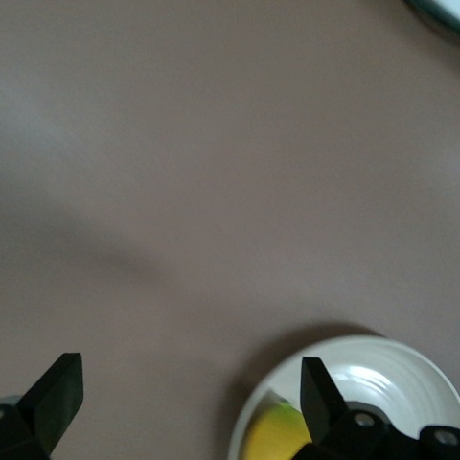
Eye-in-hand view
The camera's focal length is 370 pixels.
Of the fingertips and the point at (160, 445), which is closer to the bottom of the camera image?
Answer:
the point at (160, 445)
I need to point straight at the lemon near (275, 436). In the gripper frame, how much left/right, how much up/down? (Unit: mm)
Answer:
right: 50, then down: 80
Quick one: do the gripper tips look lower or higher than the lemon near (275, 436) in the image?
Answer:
higher
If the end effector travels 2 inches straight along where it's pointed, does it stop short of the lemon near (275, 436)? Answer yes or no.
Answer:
yes
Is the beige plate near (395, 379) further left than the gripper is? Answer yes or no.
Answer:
no
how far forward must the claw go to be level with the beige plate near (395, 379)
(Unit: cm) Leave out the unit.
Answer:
10.5
